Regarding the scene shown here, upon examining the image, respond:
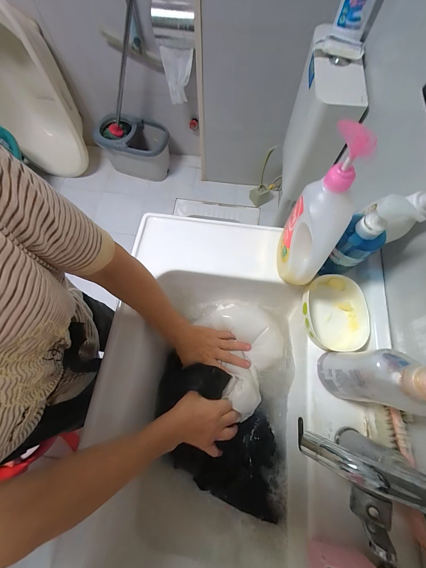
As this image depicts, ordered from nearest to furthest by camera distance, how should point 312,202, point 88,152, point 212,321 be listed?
1. point 312,202
2. point 212,321
3. point 88,152

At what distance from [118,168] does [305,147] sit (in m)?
1.36

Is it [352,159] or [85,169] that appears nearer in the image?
[352,159]

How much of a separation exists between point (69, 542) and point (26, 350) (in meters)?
0.41

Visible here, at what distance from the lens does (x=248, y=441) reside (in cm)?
46.1

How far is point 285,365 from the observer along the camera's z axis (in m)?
0.47

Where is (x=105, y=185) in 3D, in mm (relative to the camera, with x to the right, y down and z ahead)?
(-792, -725, 1715)

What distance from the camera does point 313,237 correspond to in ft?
1.16

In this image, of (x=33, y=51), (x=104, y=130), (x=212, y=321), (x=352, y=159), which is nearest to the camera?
(x=352, y=159)

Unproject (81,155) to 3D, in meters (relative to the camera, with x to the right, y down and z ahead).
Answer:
(-0.929, -0.912, 1.644)

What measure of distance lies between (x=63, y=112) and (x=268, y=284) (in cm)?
173.9

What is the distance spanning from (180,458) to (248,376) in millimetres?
198

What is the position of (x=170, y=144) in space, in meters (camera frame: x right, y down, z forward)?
(-0.312, -1.023, 1.698)

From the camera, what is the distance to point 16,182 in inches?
7.96

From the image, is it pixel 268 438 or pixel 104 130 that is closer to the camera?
pixel 268 438

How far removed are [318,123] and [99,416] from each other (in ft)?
2.93

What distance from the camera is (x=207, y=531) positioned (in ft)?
1.44

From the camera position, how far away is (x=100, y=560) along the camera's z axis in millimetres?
384

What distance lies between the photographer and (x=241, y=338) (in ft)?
1.65

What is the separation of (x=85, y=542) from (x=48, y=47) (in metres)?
2.11

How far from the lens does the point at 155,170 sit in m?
1.65

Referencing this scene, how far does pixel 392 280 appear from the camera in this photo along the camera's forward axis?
42.3 centimetres

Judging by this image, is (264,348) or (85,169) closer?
(264,348)
